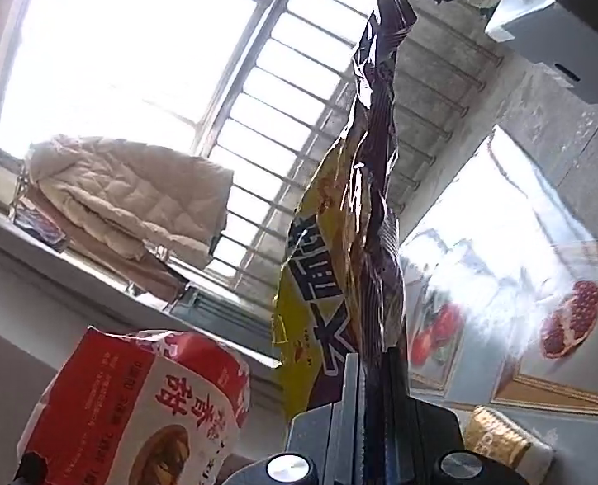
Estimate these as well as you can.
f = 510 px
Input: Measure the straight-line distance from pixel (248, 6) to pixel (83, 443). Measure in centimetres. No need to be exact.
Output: 250 centimetres
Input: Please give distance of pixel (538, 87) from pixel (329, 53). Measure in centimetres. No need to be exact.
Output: 104 centimetres
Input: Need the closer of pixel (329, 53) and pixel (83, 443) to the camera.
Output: pixel (83, 443)
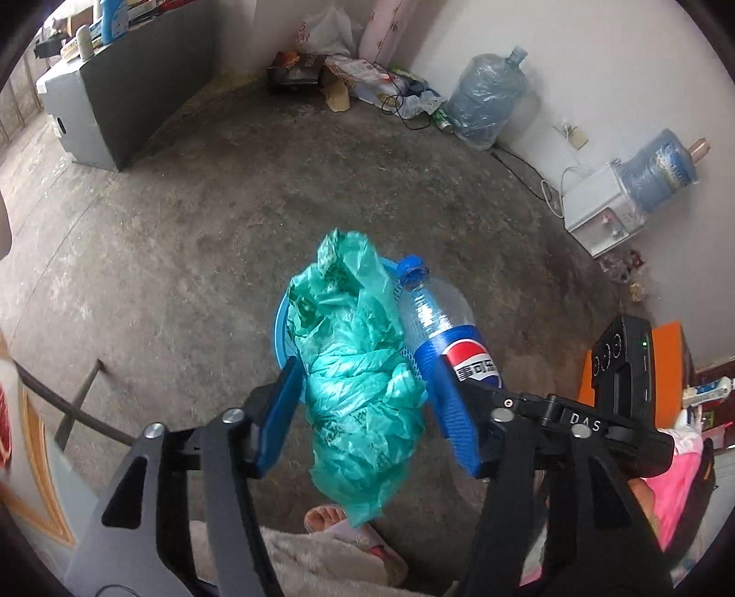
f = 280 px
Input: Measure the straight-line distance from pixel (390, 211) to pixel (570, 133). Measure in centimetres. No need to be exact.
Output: 103 centimetres
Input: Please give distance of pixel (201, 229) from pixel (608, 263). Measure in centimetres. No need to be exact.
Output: 173 centimetres
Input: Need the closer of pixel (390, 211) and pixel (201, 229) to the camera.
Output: pixel (201, 229)
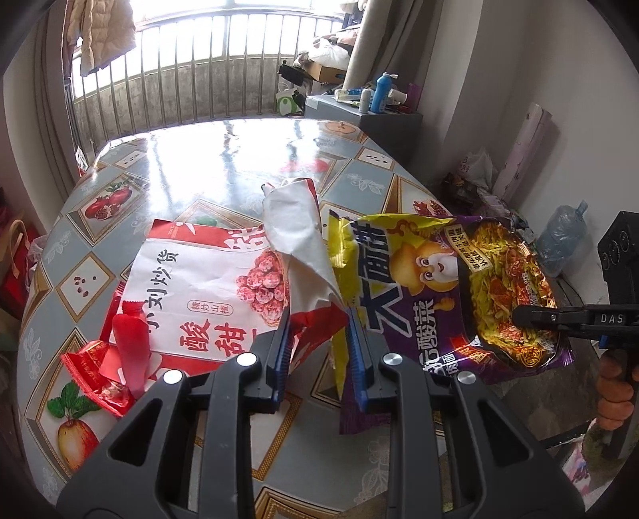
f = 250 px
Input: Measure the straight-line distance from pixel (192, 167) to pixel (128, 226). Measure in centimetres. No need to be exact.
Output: 14 centimetres
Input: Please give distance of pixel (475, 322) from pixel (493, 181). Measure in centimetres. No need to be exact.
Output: 165 centimetres
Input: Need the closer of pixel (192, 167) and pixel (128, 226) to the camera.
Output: pixel (128, 226)
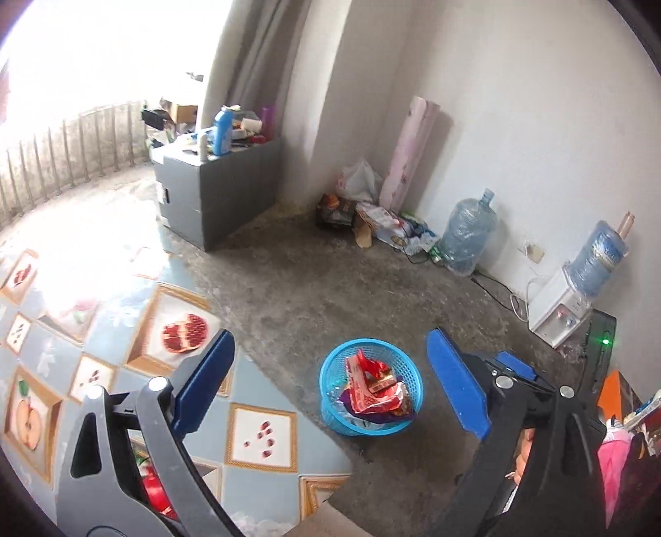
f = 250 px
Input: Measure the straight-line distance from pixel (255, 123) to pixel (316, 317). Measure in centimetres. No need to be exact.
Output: 92 centimetres
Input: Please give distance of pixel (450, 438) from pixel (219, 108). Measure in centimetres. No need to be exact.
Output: 176 centimetres
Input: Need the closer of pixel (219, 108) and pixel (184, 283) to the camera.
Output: pixel (184, 283)
